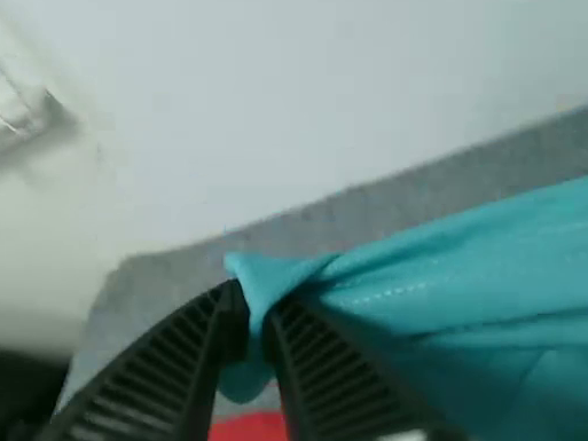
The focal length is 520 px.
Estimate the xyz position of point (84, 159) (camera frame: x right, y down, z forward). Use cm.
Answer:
(-25.3, -7.3, 61.6)

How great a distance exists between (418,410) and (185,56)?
498 mm

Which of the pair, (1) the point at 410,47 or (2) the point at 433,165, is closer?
(1) the point at 410,47

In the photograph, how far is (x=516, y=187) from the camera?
52.6 cm

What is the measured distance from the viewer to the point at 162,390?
0.092m

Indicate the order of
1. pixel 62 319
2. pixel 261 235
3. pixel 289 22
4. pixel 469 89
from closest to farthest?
pixel 289 22 < pixel 469 89 < pixel 261 235 < pixel 62 319

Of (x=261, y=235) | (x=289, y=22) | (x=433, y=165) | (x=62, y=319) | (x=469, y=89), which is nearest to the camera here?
(x=289, y=22)

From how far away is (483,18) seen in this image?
49.4cm

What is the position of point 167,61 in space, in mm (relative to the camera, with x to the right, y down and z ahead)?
(-131, -165, 529)

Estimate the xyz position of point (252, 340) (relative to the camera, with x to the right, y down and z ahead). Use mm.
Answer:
(-10, 29, 127)

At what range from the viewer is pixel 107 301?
0.705 m

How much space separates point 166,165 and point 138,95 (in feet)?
0.309

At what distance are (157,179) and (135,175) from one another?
2.7 centimetres

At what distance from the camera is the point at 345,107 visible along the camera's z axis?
557mm

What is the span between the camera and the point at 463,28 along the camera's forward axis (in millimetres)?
500

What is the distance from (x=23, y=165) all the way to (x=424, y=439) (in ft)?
2.159

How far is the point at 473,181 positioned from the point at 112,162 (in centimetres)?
41.5

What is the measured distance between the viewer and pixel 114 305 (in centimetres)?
69.4

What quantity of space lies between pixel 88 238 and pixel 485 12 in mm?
556

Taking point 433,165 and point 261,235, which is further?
point 261,235

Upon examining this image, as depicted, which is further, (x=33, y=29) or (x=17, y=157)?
(x=17, y=157)

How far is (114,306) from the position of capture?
0.692m

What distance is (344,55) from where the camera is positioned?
1.704 feet
